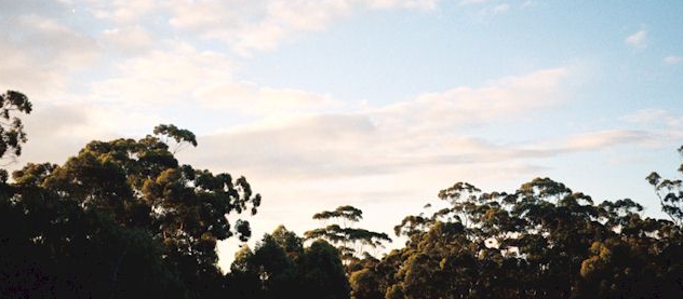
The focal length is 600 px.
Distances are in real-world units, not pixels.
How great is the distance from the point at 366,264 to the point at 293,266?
20.4 metres

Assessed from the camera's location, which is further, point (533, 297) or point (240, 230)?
point (533, 297)

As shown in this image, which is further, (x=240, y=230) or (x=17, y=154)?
(x=240, y=230)

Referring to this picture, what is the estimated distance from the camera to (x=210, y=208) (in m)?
38.1

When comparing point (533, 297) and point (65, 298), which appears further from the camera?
point (533, 297)

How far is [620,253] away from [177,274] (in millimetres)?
34447

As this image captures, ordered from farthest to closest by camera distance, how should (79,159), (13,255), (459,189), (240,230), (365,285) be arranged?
(459,189) > (365,285) > (240,230) > (79,159) > (13,255)

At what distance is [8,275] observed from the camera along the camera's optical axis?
90.9ft

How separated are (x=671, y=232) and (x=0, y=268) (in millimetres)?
50271

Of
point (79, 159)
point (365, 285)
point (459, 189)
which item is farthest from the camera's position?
point (459, 189)

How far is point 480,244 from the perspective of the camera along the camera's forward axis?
59662 millimetres

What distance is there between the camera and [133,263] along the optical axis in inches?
1171

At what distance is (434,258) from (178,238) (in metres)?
26.1

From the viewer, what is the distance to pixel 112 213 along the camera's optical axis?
110 feet

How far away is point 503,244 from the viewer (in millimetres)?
58567

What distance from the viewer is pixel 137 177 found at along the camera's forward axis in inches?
1501

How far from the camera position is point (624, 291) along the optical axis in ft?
151

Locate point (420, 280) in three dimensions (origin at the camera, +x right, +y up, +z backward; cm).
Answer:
(664, -1093, -4987)

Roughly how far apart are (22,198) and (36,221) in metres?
1.57

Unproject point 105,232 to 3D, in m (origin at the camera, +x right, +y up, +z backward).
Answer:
(-11.69, -4.12, -29.81)

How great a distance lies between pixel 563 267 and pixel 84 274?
4098 cm

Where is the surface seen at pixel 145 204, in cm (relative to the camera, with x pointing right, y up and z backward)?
(-1199, -337, -3679)

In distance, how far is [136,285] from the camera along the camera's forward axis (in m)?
29.6
